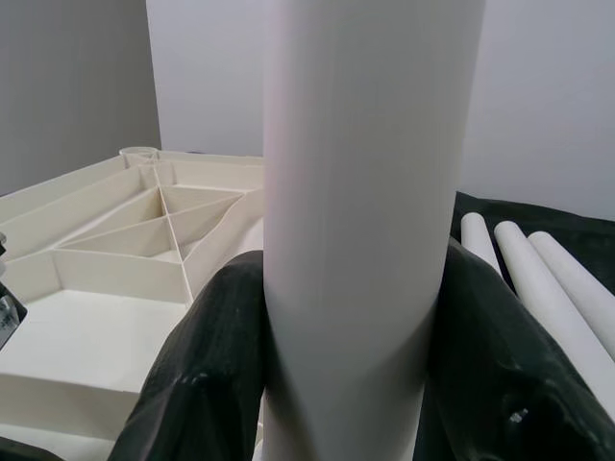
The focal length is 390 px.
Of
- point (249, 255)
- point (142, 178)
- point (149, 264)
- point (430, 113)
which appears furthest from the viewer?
point (142, 178)

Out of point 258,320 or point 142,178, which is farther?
point 142,178

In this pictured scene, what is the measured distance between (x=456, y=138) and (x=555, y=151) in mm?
535

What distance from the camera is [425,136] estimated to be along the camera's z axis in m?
0.058

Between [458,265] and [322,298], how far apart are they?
28 millimetres

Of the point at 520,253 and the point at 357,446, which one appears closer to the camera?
the point at 357,446

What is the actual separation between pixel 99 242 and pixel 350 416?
269 millimetres

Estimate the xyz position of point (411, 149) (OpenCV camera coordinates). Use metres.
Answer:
(0.016, -0.012, 0.058)

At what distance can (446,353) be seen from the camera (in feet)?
0.224

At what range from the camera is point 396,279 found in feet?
0.204

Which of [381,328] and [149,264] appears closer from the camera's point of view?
[381,328]

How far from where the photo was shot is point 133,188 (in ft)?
1.463

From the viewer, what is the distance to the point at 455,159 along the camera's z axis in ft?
0.206

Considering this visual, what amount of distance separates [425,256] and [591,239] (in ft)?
1.541

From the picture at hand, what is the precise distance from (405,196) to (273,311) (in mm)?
31

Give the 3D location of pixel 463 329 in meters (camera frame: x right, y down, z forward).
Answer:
(0.026, 0.017, 0.063)

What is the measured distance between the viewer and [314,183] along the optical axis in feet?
0.195

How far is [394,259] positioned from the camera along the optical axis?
61 millimetres

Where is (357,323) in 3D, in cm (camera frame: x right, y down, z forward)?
(0.8, 1.6, 6.3)

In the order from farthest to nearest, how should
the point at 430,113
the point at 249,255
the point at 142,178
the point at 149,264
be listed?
the point at 142,178 → the point at 149,264 → the point at 249,255 → the point at 430,113

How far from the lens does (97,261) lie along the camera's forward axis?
0.865 feet

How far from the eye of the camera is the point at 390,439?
2.96 inches
